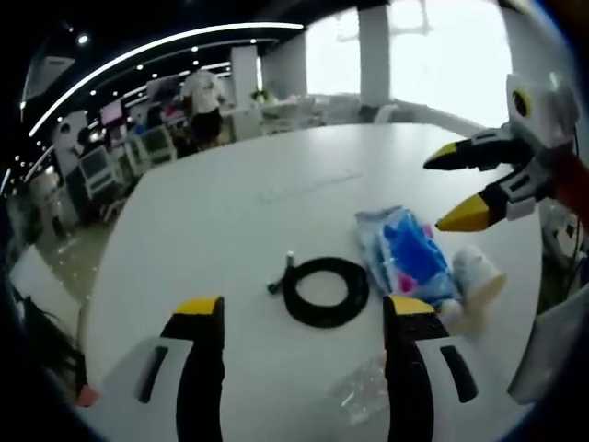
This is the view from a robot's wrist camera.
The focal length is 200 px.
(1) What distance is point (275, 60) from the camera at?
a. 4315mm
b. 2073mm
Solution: a.
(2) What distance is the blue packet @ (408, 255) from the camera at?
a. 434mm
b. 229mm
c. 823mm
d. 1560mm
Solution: b.
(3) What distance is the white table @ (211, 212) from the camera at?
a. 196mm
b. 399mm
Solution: b.
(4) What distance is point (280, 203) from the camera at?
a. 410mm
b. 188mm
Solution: a.
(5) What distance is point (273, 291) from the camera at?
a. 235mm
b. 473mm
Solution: a.
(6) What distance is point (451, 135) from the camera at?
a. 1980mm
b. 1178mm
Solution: b.
